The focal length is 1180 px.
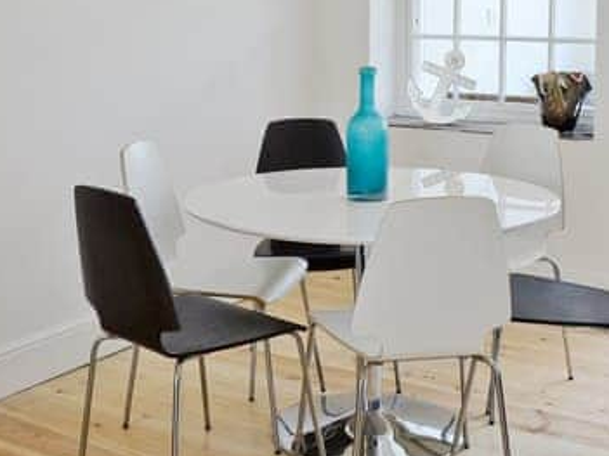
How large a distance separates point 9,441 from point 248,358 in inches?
41.9

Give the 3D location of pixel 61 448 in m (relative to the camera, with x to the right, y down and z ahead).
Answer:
(-0.73, 0.66, 3.56)

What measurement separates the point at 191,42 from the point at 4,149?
1.11 meters

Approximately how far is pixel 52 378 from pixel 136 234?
1.52 meters

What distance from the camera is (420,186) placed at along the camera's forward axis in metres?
3.63

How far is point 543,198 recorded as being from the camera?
3442mm

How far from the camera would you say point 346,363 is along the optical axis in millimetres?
4324

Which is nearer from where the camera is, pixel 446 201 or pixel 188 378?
pixel 446 201

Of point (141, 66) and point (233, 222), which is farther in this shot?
point (141, 66)

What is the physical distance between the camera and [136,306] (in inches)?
116

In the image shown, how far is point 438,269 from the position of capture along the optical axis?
112 inches

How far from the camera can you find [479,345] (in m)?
2.98

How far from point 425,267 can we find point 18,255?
173 centimetres

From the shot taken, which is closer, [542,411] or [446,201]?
[446,201]

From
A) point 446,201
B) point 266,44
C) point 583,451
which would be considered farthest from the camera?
point 266,44

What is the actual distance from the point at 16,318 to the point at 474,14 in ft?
8.59

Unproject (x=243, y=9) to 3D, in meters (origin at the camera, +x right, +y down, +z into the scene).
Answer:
(-0.26, -0.93, 5.00)

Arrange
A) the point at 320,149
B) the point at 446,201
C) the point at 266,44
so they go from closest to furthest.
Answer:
the point at 446,201
the point at 320,149
the point at 266,44

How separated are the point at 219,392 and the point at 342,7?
85.9 inches

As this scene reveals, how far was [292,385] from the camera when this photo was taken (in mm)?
4099

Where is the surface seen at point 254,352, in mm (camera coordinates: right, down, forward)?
(-163, 402, 3844)

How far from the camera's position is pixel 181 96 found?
4678mm

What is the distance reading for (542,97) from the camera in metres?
5.13
